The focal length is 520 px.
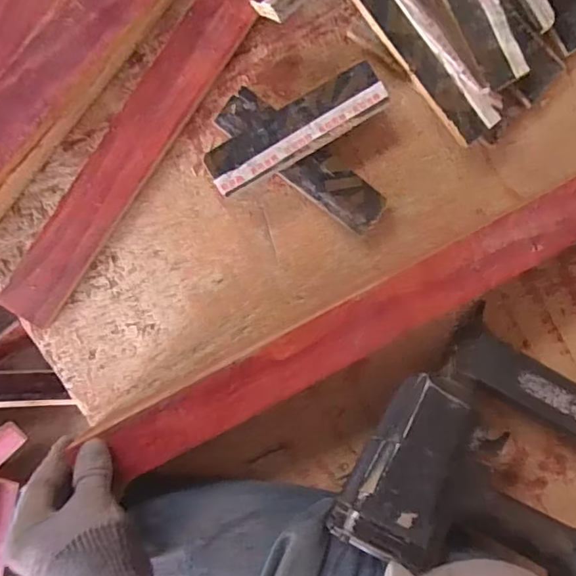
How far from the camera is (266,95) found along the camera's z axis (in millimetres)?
483

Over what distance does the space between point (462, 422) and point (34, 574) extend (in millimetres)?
338

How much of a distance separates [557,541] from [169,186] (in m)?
0.457

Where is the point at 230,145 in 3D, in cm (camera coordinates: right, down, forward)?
(-4.6, -11.9, 46.3)

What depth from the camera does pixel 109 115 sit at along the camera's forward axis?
49.4 centimetres

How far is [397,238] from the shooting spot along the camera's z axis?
485 millimetres

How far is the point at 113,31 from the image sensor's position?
45.0cm

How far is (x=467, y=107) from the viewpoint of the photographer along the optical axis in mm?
444

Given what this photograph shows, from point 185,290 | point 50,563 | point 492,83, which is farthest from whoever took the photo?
point 185,290

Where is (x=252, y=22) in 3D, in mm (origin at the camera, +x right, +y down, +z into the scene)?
(-27, -225, 471)

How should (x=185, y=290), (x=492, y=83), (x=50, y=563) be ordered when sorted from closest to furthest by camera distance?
(x=50, y=563) → (x=492, y=83) → (x=185, y=290)

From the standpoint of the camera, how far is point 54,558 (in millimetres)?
374

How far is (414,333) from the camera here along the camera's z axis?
1.583ft

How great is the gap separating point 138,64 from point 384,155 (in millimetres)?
226

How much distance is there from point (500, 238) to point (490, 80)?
13.9 cm

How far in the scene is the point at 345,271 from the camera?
48.8 centimetres

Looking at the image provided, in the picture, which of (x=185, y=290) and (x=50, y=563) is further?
(x=185, y=290)

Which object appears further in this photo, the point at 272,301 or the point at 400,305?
the point at 272,301

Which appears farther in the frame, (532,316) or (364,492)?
(532,316)

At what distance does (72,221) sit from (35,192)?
4.2 cm

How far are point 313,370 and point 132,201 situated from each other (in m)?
0.223

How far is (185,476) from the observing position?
1.615 feet

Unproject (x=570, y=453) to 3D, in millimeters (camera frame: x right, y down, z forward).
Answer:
(281, 165, 480)
